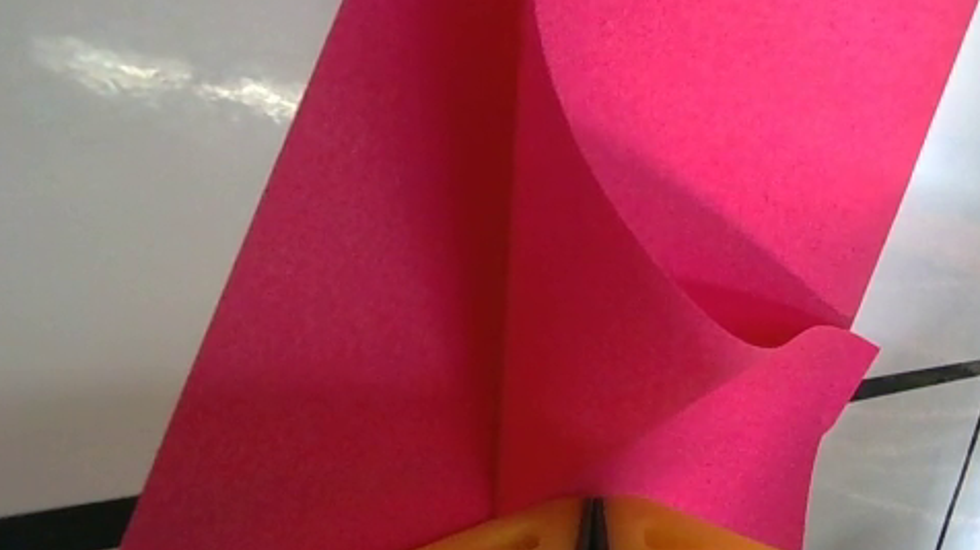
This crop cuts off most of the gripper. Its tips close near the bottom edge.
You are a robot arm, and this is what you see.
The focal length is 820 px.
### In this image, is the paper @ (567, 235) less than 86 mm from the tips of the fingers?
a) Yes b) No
a)

